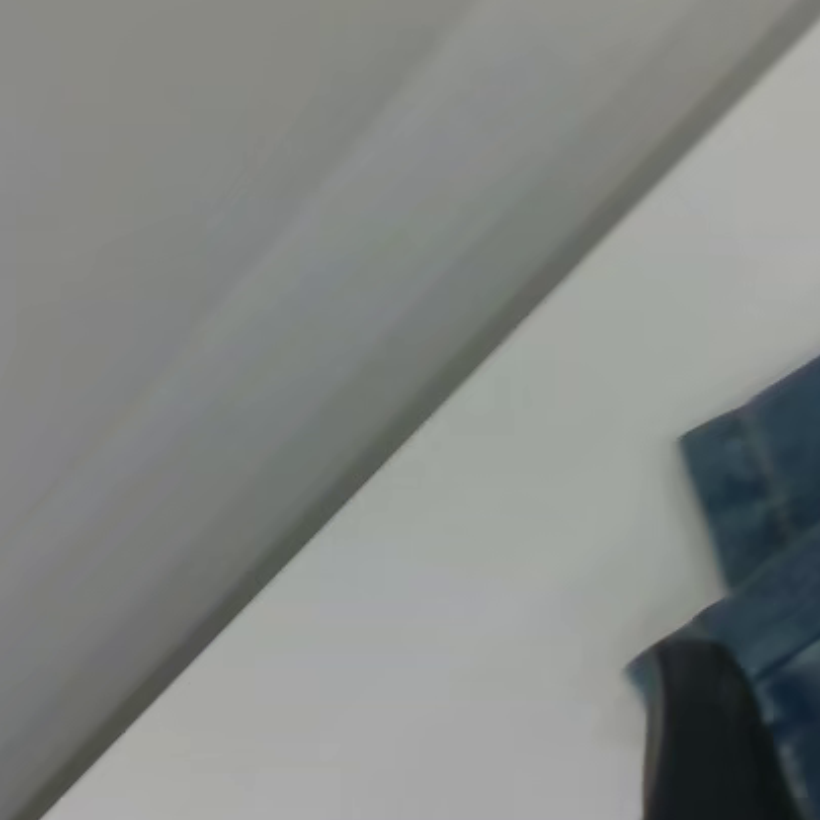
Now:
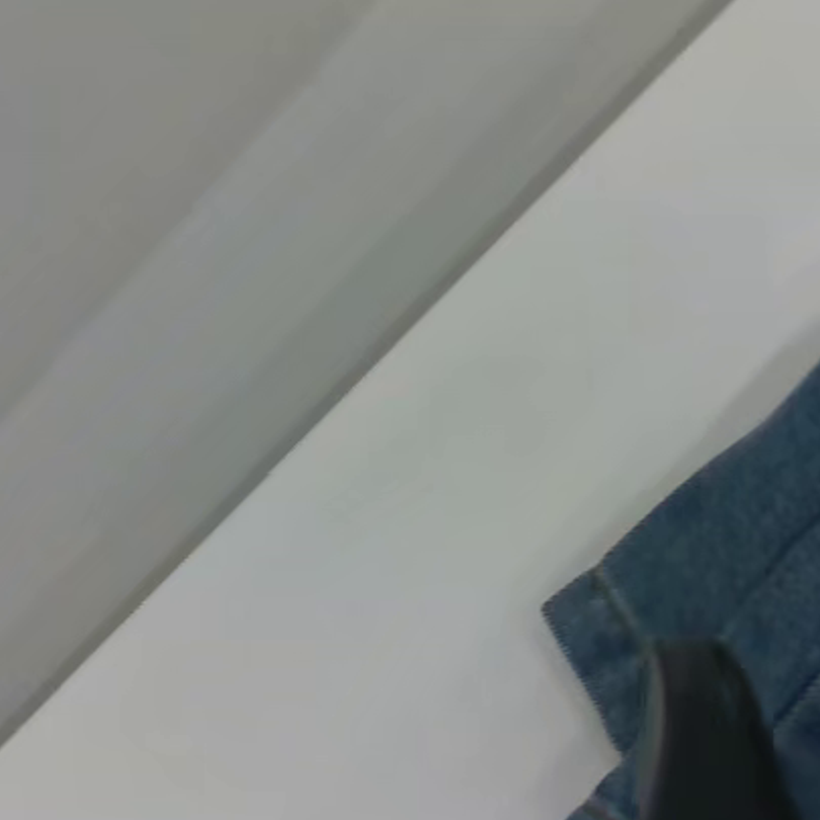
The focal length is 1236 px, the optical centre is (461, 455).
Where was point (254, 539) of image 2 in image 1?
[412, 479]
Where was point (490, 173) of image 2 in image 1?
[653, 99]
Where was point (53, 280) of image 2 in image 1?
[200, 221]
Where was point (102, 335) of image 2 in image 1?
[247, 277]
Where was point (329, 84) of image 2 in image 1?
[481, 12]
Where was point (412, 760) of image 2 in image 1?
[588, 700]
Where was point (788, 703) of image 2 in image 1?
out of view
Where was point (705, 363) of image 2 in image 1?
out of view
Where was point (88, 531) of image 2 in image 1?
[234, 476]
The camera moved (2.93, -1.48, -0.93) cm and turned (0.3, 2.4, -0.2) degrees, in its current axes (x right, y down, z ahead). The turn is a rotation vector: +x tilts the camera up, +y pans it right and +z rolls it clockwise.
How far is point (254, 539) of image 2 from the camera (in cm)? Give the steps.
In image 1: (412, 479)
Lens distortion: small
Without the rotation = (412, 479) rotated by (-0.3, -2.4, 0.2) degrees = (360, 485)
Parallax in x = 360 - 254 = 106 px
Pixels from centre = 360 - 461 = -101 px
Depth = (focal length * move right - pixels from centre * move ahead) / parallax = (1236 * 2.93 - (-101) * (-0.93)) / 106 = (3621.48 - 93.93) / 106 = 3527.55 / 106 = 33.3 cm
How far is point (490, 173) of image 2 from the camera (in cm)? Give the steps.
In image 1: (653, 99)
Lens distortion: small
Without the rotation = (653, 99) rotated by (-0.3, -2.4, 0.2) degrees = (601, 109)
Parallax in x = 601 - 490 = 111 px
Pixels from centre = 601 - 461 = 140 px
Depth = (focal length * move right - pixels from centre * move ahead) / parallax = (1236 * 2.93 - 140 * (-0.93)) / 111 = (3621.48 - (-130.2)) / 111 = 3751.68 / 111 = 33.8 cm
